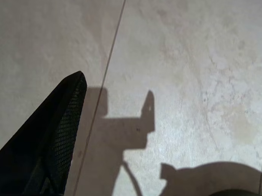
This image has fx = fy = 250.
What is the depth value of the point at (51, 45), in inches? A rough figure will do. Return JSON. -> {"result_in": 17}
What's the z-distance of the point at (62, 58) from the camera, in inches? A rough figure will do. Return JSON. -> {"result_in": 17}
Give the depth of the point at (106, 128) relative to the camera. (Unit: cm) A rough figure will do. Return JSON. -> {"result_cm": 43}
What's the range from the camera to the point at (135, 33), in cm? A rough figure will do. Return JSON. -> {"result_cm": 45}
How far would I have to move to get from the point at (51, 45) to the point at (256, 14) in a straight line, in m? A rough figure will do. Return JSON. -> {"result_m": 0.39}
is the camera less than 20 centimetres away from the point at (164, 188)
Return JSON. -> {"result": false}
